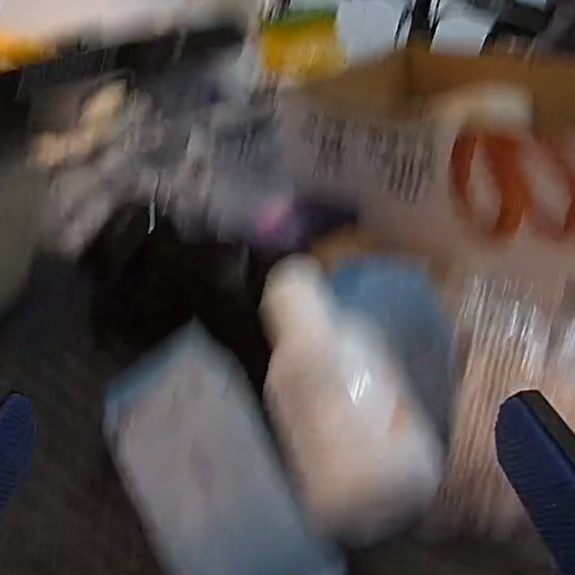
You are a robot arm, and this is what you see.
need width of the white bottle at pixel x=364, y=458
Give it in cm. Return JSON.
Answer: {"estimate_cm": 4.0}
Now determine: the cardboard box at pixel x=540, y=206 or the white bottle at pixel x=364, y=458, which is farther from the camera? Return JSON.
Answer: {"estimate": "cardboard box"}
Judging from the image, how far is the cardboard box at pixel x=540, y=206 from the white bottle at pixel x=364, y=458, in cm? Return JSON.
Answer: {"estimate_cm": 13.3}
